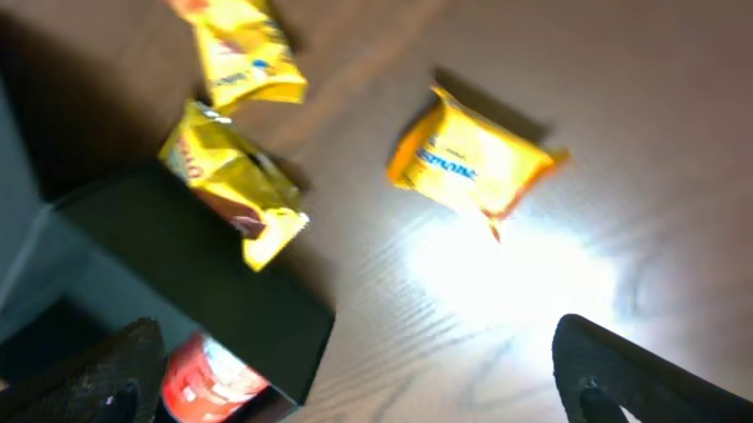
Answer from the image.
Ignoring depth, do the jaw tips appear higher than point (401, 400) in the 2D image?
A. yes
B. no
A.
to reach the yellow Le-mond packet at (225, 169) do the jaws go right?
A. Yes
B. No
B.
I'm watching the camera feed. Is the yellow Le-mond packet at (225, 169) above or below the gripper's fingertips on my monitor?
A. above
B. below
A.
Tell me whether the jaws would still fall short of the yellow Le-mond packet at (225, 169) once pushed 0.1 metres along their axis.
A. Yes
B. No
A.
